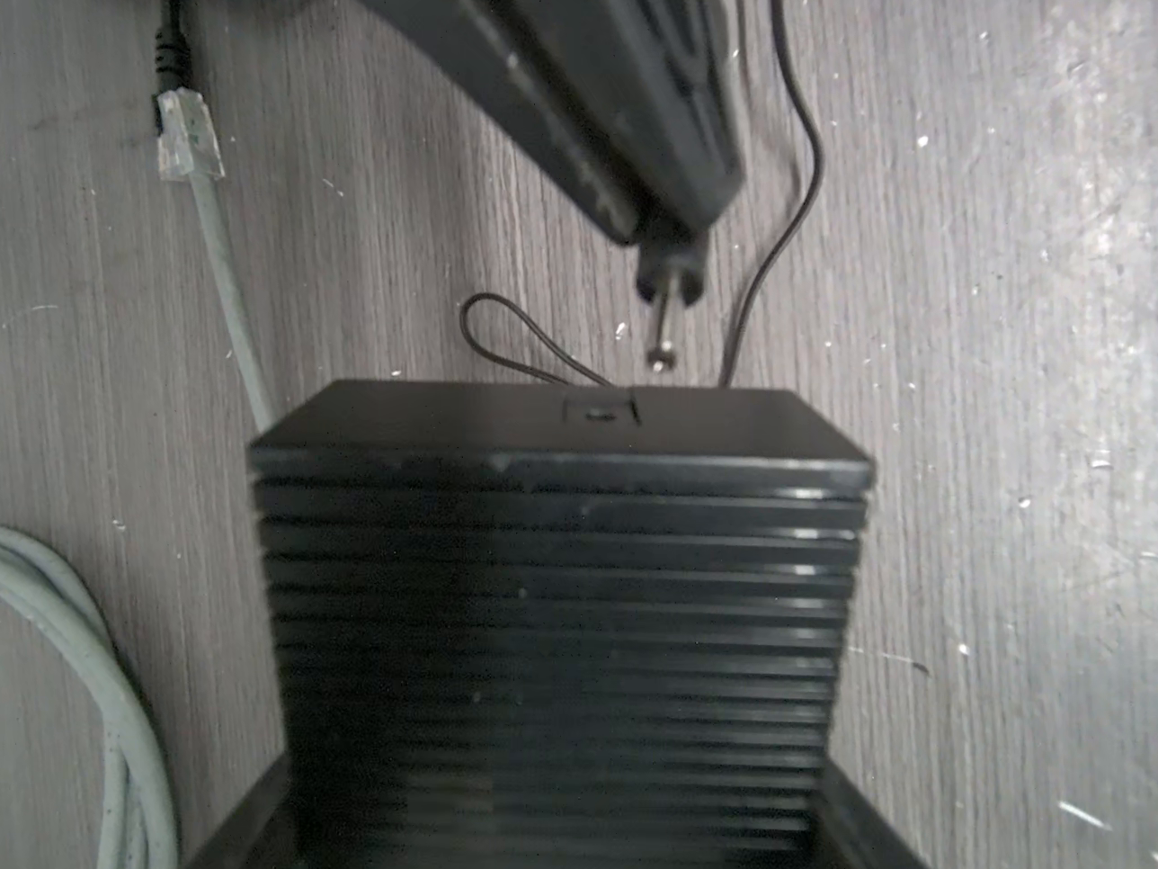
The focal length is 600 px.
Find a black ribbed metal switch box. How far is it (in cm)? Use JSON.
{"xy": [562, 569], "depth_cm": 6.6}
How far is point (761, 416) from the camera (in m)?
0.074
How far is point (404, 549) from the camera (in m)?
0.066
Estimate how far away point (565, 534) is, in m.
0.064
